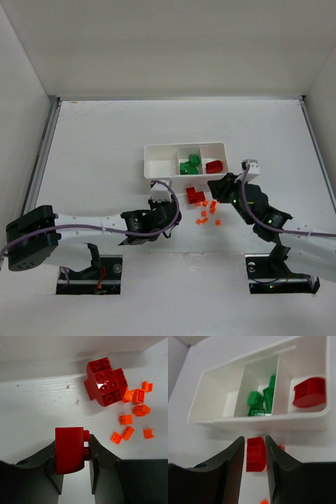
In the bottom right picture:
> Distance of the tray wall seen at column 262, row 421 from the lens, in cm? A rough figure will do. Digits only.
21
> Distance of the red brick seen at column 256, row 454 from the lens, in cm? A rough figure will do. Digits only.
25
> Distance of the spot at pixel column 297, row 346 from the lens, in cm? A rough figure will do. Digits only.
23
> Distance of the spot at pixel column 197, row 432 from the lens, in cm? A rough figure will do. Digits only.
45
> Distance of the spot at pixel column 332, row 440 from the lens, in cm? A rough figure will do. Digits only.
22
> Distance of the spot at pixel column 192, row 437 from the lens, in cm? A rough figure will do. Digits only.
46
